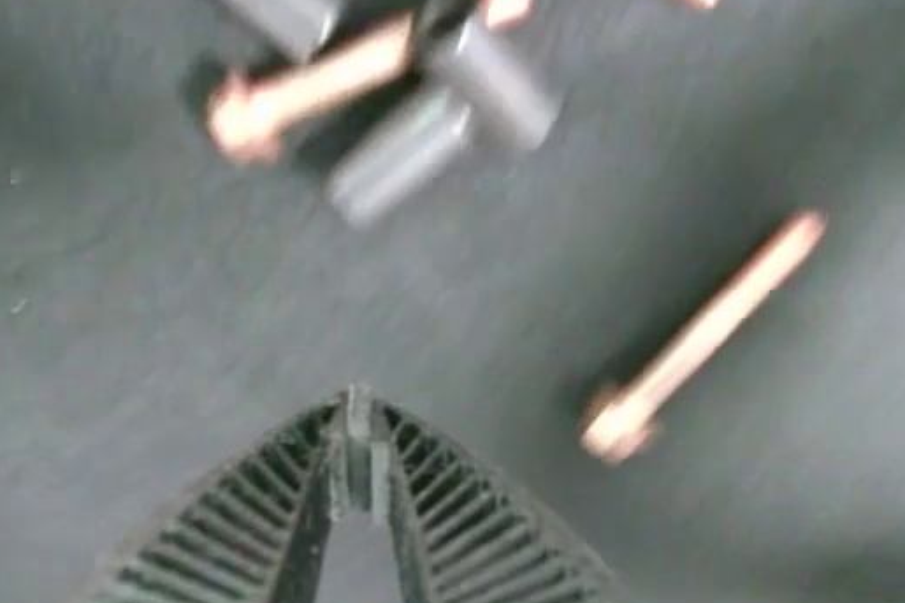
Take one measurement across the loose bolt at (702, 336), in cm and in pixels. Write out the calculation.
Physical size ≈ 8.1 cm
Edge pixels: (588, 451), (823, 216)
Size in pixels = sqrt((823 - 588)^2 + (451 - 216)^2) = 332 px
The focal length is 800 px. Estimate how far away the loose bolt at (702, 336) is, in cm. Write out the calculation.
Depth = focal length * physical size / size in pixels = 800 * 8.1 / 332 = 19.5 cm
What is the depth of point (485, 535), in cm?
9.5
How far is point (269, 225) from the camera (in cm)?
18.7
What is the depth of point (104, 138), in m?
0.180
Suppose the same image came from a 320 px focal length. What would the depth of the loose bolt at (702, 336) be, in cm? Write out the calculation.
Depth = focal length * physical size / size in pixels = 320 * 8.1 / 332 = 7.8 cm
